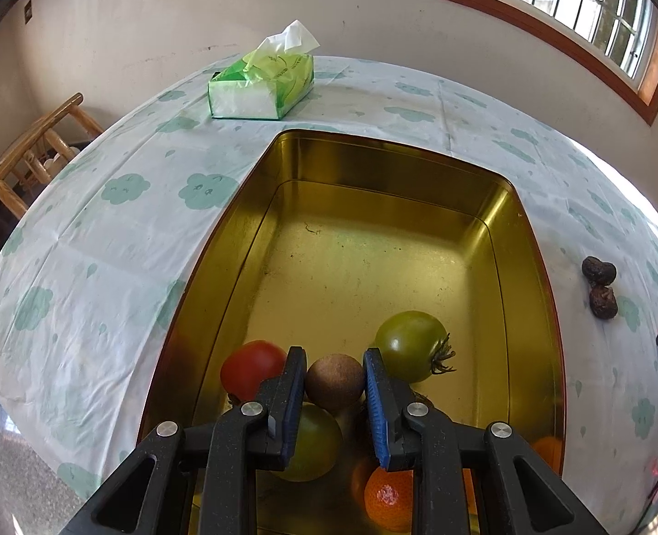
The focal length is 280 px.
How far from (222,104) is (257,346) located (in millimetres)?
293

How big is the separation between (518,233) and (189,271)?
0.720ft

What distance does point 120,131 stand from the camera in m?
0.293

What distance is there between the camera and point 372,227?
196 mm

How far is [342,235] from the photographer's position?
0.191 m

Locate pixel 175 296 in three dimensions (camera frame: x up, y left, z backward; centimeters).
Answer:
(-1.7, 9.6, -15.8)

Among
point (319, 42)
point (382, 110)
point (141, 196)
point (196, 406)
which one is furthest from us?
point (319, 42)

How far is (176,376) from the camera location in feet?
0.333

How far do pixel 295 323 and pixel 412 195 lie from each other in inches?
5.27

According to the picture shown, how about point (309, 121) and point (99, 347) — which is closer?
point (99, 347)

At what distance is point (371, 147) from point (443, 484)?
0.626 ft

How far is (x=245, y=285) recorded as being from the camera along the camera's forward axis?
0.164 m

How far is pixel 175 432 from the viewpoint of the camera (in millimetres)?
61

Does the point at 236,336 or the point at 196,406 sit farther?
the point at 236,336

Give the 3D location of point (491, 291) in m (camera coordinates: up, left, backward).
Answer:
(-0.015, -0.114, -0.173)

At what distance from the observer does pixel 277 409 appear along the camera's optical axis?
7.5cm

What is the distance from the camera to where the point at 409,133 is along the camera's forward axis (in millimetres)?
284

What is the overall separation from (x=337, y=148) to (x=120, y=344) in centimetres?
19.6

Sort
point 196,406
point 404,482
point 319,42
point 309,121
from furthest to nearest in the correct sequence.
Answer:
point 319,42 > point 309,121 > point 196,406 > point 404,482

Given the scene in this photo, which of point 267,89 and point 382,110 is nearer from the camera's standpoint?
point 267,89

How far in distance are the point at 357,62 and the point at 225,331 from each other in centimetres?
56.5

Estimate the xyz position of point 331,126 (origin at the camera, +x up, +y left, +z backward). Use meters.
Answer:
(0.150, -0.002, -0.274)

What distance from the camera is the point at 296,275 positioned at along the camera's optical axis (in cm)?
17.1
